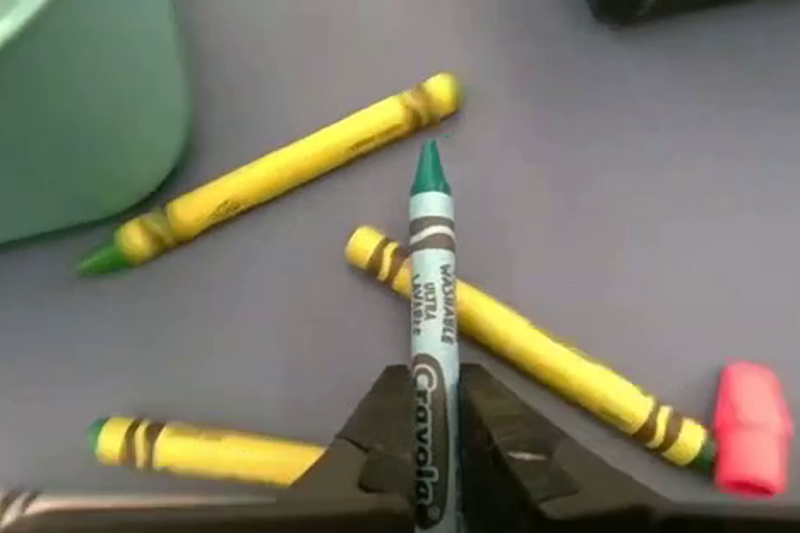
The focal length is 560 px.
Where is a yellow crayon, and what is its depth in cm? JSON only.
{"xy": [406, 112], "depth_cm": 12.0}
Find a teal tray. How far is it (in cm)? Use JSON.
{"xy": [17, 136], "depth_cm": 8.0}
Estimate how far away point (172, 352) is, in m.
0.12
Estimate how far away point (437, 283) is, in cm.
10.2
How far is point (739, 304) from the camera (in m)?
0.11
